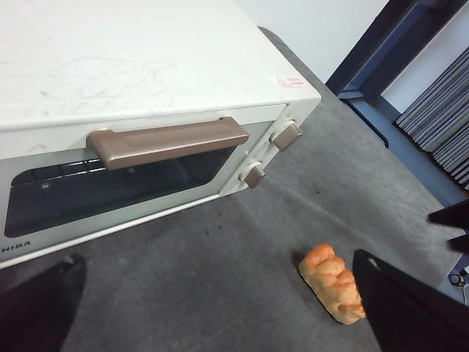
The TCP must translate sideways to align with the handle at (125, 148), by 6.2 centimeters left.
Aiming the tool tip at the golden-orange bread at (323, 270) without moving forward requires 13.2 centimeters right and 21.1 centimeters down.
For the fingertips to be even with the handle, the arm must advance 11.8 centimeters.
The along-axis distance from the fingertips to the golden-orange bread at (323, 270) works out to 29.4 centimeters.
